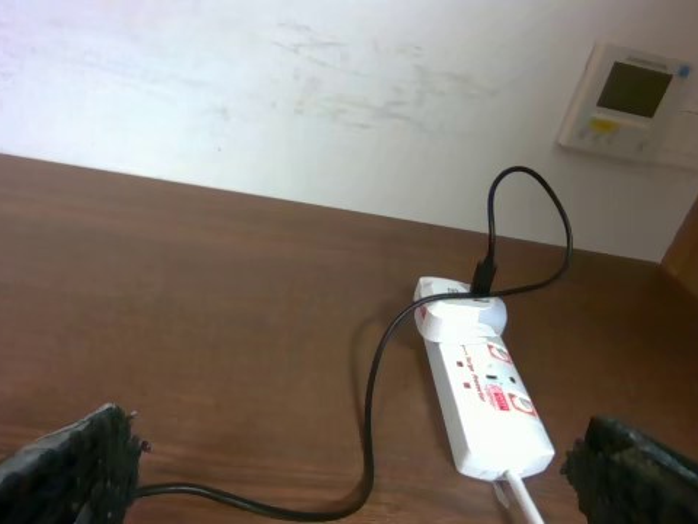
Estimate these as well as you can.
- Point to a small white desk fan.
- Not visible
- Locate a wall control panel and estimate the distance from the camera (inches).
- 633,99, 23.1 in
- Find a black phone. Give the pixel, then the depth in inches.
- Not visible
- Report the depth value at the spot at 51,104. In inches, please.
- 21.7 in
